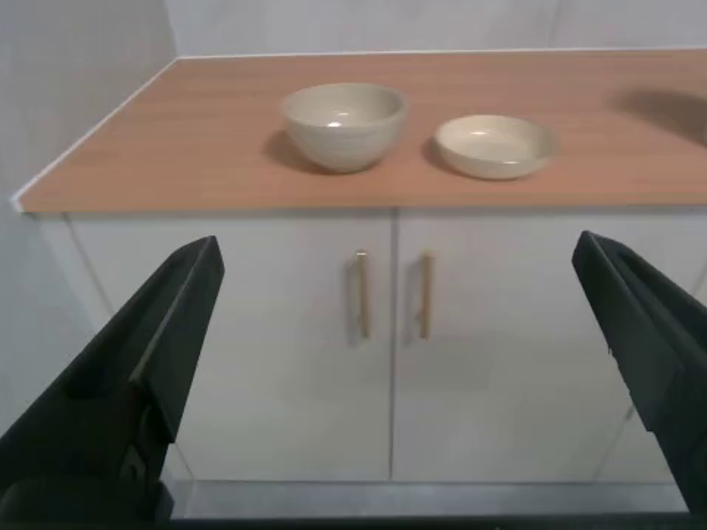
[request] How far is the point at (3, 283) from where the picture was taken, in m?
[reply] 0.503 m from the camera.
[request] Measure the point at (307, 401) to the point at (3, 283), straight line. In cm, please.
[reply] Close to 46.3 cm.
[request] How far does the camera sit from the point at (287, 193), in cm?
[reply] Depth: 51.4 cm.
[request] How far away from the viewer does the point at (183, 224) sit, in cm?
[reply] Estimated at 54.5 cm.
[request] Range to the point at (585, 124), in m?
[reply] It's roughly 0.688 m from the lens.
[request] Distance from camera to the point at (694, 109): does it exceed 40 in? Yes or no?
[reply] no
